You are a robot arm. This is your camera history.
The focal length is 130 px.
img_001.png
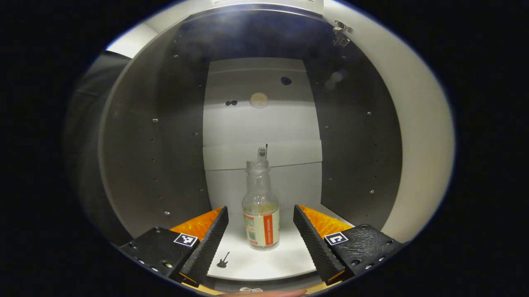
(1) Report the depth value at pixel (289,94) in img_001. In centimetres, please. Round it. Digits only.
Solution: 39
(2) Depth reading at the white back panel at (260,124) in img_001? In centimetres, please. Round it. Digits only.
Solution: 38
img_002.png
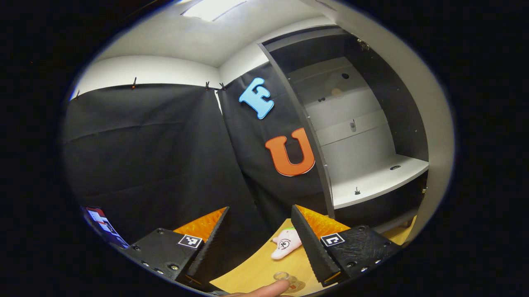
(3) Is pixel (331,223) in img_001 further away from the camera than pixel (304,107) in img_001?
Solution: Nope
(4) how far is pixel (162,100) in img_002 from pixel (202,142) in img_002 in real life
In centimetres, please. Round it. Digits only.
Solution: 47
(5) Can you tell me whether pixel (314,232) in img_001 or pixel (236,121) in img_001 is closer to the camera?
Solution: pixel (314,232) in img_001
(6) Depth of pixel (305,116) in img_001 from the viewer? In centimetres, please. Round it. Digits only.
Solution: 39
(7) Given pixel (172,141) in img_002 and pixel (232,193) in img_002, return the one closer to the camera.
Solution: pixel (172,141) in img_002
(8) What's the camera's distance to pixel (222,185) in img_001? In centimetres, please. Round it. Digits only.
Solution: 36
